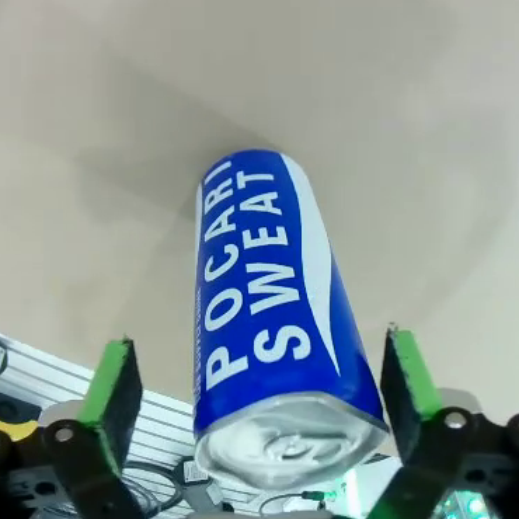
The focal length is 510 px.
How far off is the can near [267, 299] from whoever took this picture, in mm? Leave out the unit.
125
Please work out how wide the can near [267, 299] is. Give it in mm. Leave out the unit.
42
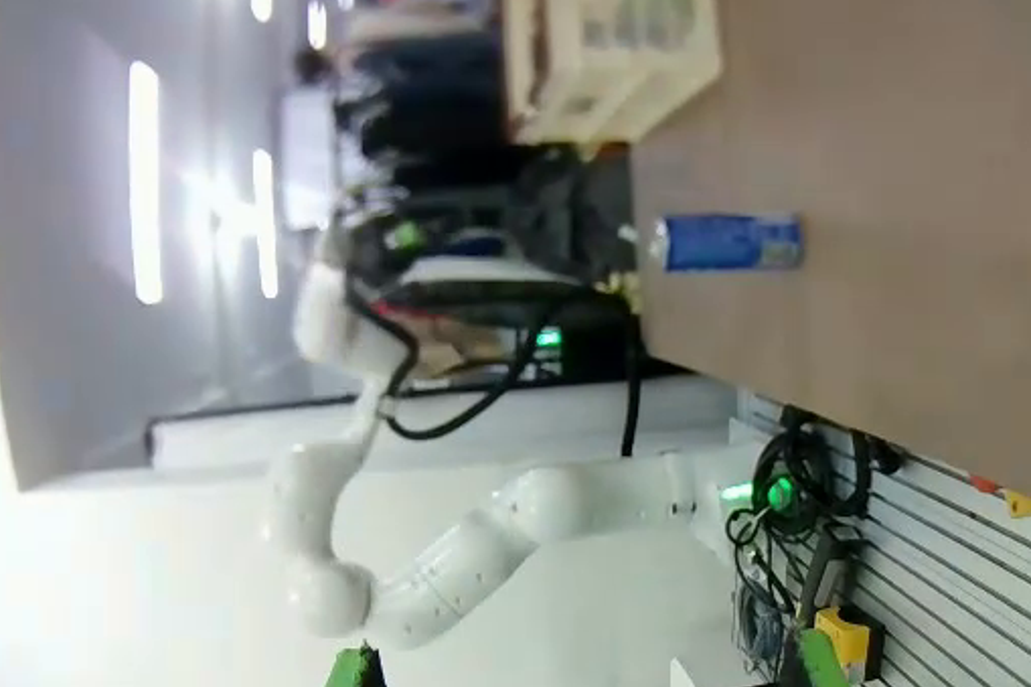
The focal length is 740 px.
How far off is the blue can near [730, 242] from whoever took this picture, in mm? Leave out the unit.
607
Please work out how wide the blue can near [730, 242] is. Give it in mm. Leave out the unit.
48
